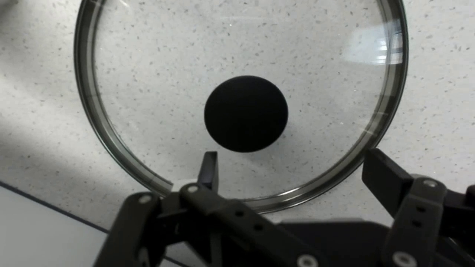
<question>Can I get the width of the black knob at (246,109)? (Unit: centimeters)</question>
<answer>6 centimeters</answer>
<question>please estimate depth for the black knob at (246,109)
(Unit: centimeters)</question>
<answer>18 centimeters</answer>
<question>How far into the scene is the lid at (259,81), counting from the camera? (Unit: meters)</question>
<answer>0.18 meters</answer>
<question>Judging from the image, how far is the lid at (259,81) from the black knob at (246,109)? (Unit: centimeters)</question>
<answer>2 centimeters</answer>
